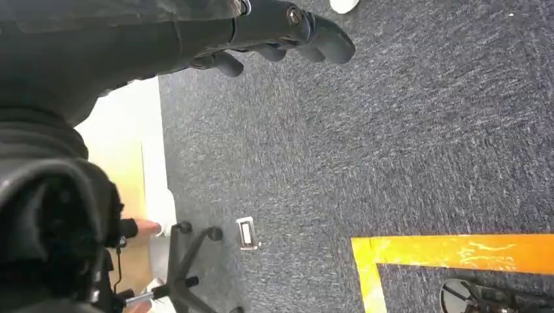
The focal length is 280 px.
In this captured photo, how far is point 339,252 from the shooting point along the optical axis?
66.9 cm

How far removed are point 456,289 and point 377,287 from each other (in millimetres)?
157

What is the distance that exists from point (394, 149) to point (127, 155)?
1305 millimetres

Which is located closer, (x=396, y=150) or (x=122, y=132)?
(x=396, y=150)

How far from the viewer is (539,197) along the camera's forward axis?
40.8 centimetres

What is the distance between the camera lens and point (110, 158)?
1.346 metres

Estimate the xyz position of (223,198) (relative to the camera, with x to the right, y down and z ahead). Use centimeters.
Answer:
(-21.0, 14.7, 101.3)

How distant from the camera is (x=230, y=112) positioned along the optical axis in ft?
3.129

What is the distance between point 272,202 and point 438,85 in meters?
0.526

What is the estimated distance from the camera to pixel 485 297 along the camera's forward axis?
1.477 feet

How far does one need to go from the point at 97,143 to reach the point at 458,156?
56.82 inches

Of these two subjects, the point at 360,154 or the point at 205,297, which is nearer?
the point at 360,154

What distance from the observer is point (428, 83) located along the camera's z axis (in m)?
0.504

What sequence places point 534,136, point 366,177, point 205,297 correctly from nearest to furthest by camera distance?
point 534,136 → point 366,177 → point 205,297

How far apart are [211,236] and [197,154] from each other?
325mm

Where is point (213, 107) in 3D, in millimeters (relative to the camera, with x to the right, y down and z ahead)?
(-252, -184, 1029)

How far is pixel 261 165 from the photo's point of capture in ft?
2.797

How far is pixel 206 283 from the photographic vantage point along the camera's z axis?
1.119 m

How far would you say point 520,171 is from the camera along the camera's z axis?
421mm

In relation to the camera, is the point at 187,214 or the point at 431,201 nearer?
the point at 431,201

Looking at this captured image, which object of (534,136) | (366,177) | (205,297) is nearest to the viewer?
(534,136)

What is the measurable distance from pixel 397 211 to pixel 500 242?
16.8 cm

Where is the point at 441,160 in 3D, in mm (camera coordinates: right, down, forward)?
(285, 4, 496)
